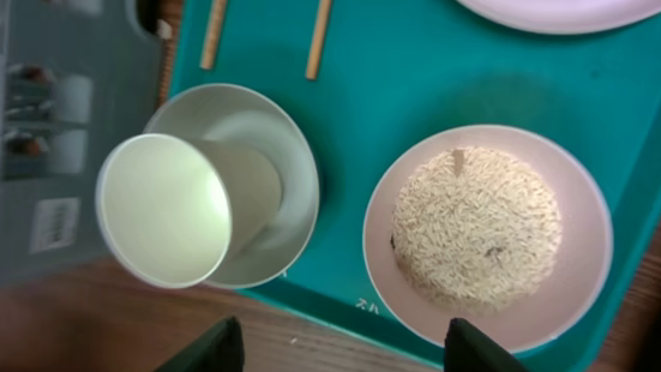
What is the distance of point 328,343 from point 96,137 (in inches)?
8.23

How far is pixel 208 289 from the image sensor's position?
0.30 m

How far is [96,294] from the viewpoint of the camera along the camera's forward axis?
12.95 inches

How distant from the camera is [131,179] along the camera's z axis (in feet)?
0.64

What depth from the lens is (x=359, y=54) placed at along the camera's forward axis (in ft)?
0.80

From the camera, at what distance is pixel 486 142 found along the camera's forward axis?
21.2 centimetres

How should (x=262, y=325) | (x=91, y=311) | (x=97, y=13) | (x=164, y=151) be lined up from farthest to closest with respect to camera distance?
1. (x=91, y=311)
2. (x=262, y=325)
3. (x=97, y=13)
4. (x=164, y=151)

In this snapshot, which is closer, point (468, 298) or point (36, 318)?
point (468, 298)

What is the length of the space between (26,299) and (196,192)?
27.7cm

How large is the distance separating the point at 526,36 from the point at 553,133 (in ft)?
0.19

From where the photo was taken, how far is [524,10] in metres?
0.21

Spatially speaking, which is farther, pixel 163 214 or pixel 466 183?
pixel 466 183

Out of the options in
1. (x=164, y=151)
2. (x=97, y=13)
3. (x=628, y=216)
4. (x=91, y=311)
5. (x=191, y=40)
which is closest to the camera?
(x=164, y=151)

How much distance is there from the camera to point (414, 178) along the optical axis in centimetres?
23.0

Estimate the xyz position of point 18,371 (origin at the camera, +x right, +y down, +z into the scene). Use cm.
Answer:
(-29.0, 17.3, 36.4)

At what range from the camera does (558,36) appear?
0.21 meters

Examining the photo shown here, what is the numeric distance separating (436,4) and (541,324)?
18.9 cm

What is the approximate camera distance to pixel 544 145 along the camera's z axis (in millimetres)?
190

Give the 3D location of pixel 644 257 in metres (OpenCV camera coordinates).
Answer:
(0.183, 0.041, 0.218)

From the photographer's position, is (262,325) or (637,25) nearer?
(637,25)

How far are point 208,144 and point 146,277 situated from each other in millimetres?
74

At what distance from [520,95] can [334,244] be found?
0.15 metres

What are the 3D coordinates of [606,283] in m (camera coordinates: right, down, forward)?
(0.158, 0.056, 0.214)
